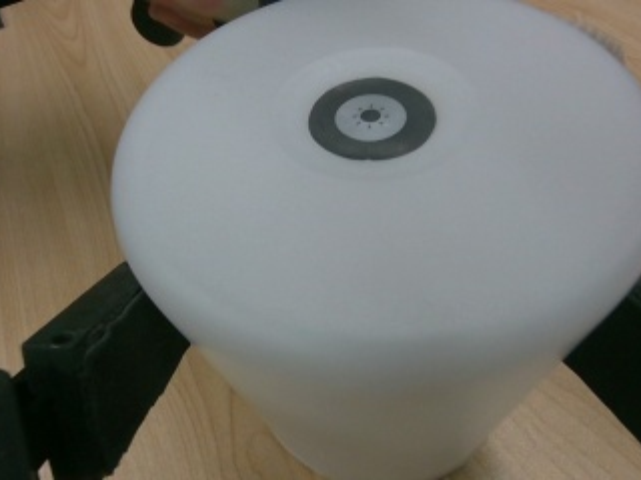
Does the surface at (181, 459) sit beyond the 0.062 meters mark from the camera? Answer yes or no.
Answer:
Yes.
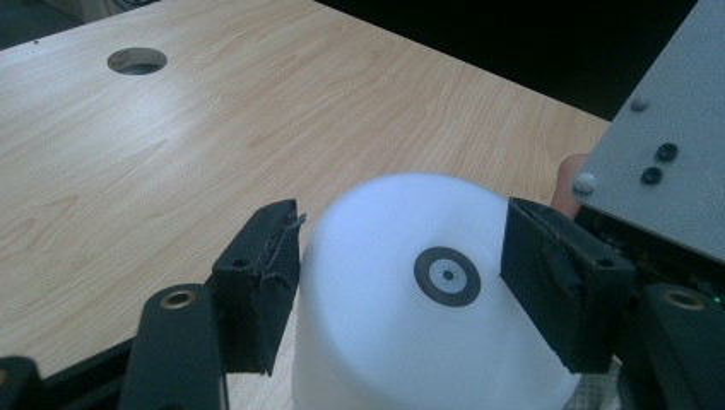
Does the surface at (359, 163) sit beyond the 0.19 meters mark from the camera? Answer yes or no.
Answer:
Yes.
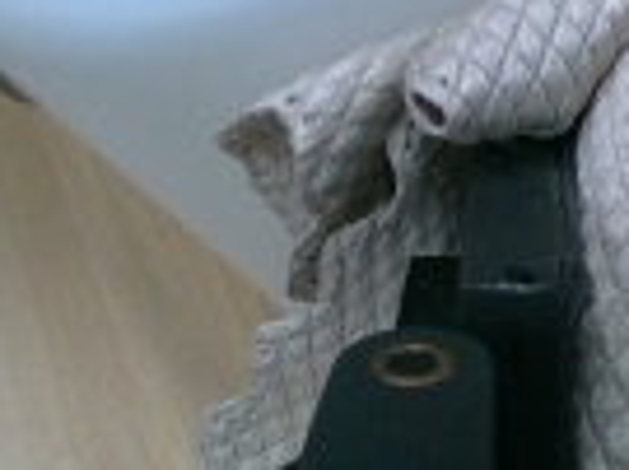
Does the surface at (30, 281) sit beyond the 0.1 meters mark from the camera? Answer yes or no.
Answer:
Yes.
